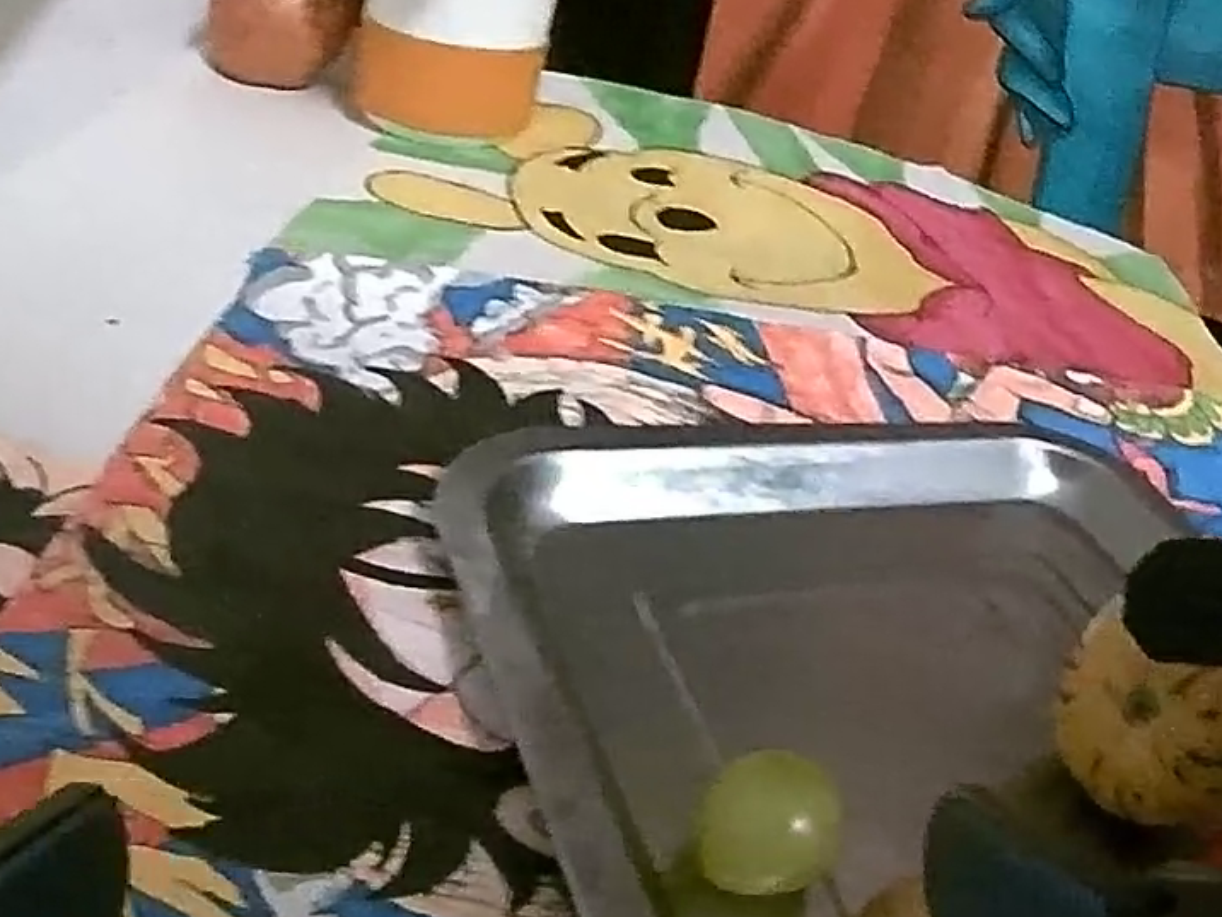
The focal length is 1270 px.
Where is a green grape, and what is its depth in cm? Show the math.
Position in the image: (765, 822)
Opposite edges: (759, 899), (774, 751)
Apparent span = sqrt((774 - 759)^2 + (899 - 751)^2) = 149 px
Actual span: about 2.6 cm
Depth = focal length * actual span / apparent span = 1270 * 2.6 / 149 = 22.2 cm
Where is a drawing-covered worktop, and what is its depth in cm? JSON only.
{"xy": [0, 297], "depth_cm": 33.9}
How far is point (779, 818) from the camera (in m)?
0.205
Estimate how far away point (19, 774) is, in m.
0.198
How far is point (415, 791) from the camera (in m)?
0.219
